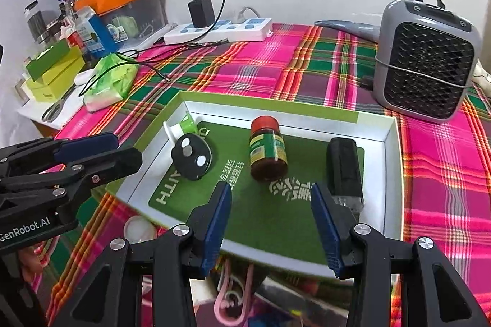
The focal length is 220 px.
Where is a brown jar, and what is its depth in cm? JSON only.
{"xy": [269, 165], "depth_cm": 17.3}
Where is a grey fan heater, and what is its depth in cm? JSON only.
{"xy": [429, 49], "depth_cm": 16.2}
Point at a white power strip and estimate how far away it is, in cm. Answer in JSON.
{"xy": [255, 29], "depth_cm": 38.8}
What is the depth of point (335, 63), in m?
0.322
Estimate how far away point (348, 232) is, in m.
0.076
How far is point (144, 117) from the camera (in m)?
0.275
